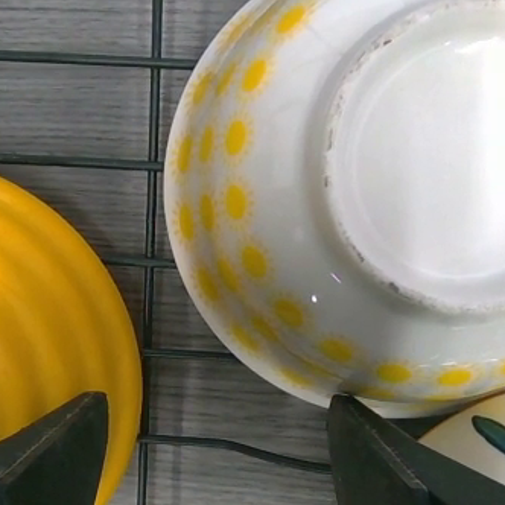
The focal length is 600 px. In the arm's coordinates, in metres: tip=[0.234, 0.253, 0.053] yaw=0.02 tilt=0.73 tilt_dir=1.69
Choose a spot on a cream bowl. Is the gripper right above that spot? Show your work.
Cream bowl: at (419, 172)
Going straight down, the gripper lands at: (222, 377)
Gap right in the picture ≈ 0.041 m
Gap up in the picture ≈ 0.054 m
Picture right, in the arm's axes = (cos(yaw), sin(yaw)) = (cos(0.02), sin(0.02)) = (1.000, 0.020)
Picture up, in the arm's axes = (-sin(yaw), cos(yaw)) = (-0.020, 1.000)
Move = gap right * picture right + gap up * picture up = 0.041 * (1.000, 0.020) + 0.054 * (-0.020, 1.000) = (0.040, 0.055) m
Target = tip + move = (0.234, 0.253) + (0.040, 0.055) = (0.274, 0.308) m
Length of the move = sqrt(0.040^2 + 0.055^2) = 0.068 m
Lined up (within 0.02 m)? 0.068 >= 0.02, so no
